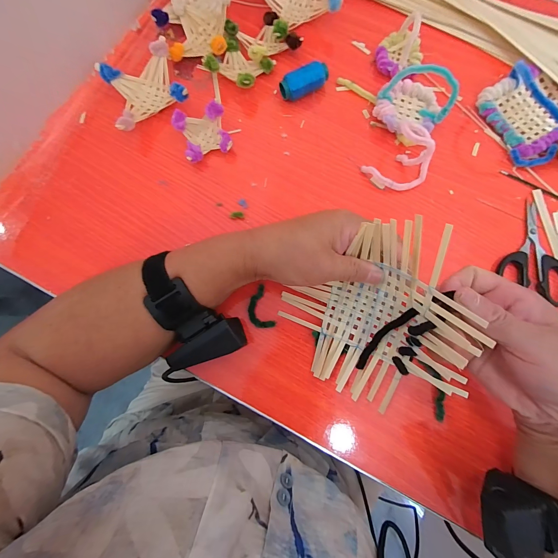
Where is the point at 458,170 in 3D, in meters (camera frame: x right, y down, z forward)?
(0.199, -0.120, 0.307)

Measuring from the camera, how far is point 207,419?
0.313 m

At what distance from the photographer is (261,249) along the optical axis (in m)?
0.219

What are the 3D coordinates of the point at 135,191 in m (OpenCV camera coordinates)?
(-0.164, -0.099, 0.315)

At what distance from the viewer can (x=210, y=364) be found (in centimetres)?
27.9

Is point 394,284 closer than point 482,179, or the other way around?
point 394,284

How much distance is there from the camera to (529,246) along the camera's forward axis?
0.946 feet

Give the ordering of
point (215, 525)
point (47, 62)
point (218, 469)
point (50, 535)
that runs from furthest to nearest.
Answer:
point (47, 62)
point (218, 469)
point (215, 525)
point (50, 535)

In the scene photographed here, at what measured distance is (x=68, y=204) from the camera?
31.2 cm

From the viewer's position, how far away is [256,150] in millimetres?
319

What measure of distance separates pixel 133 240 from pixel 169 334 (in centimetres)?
12.7

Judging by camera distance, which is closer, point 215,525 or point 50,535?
point 50,535

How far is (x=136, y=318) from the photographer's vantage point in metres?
0.223

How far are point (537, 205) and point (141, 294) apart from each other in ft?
1.340

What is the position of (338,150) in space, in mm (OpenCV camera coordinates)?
(68, -148, 318)

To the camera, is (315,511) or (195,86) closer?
(315,511)

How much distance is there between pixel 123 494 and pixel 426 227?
340mm

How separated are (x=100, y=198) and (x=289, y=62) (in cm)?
27.4

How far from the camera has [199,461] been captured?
208 mm

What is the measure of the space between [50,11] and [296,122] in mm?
277

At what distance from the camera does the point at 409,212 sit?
30.0 centimetres

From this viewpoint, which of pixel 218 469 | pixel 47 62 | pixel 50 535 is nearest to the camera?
pixel 50 535

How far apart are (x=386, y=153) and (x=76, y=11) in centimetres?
38.3
